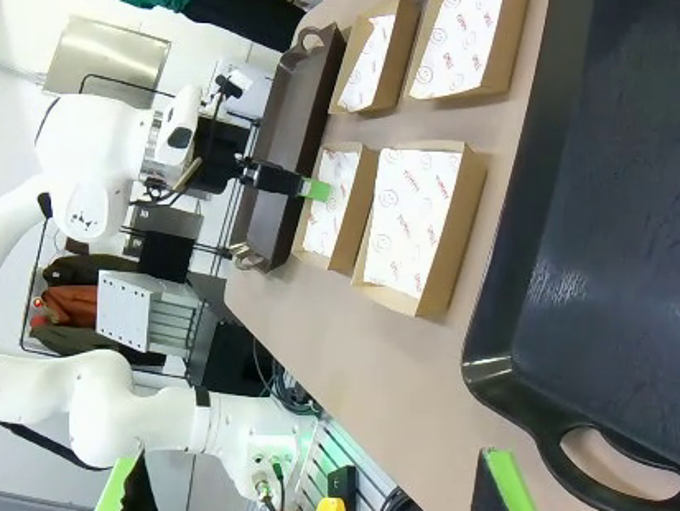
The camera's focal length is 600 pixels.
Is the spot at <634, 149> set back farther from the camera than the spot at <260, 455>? no
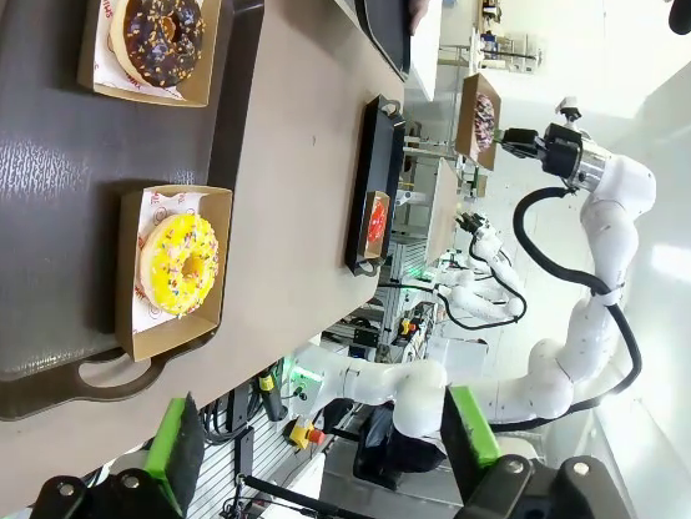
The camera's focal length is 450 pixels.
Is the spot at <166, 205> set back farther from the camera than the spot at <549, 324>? no
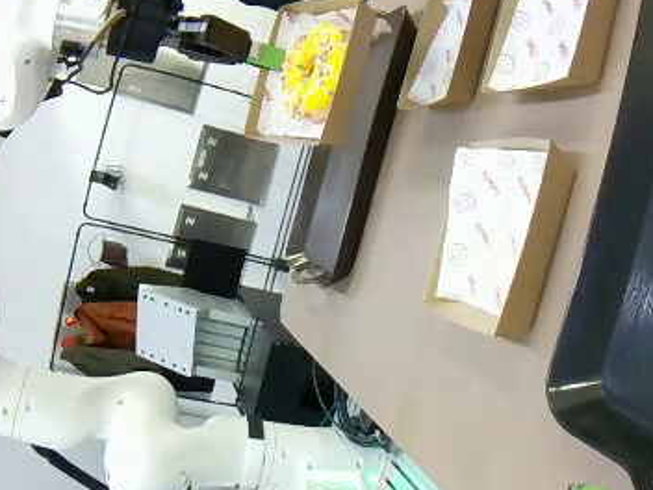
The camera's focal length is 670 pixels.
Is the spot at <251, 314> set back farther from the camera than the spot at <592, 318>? yes
